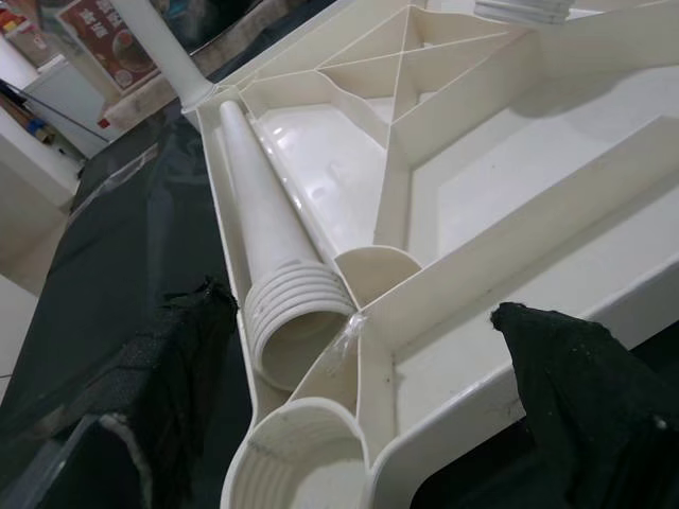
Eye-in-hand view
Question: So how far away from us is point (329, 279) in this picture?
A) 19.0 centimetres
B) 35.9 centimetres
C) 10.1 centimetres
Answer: A) 19.0 centimetres

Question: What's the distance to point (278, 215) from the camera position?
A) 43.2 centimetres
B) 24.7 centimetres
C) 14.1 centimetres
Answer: B) 24.7 centimetres

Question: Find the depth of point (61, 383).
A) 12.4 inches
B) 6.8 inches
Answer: A) 12.4 inches

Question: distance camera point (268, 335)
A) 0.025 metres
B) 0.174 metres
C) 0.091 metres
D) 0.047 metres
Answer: B) 0.174 metres

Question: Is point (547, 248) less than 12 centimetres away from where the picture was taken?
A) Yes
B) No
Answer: B) No

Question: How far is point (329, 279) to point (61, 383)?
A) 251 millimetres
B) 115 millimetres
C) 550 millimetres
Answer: A) 251 millimetres

